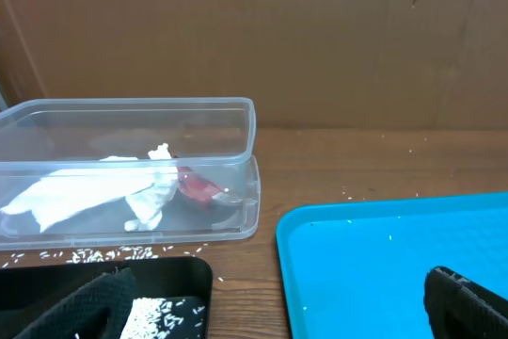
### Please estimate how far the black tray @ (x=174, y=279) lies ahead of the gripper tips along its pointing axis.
about 5.1 in

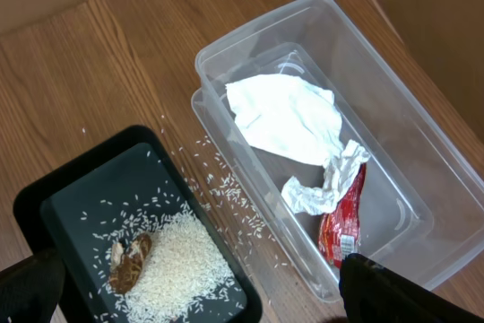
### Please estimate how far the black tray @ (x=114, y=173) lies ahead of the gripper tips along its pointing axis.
about 10.6 in

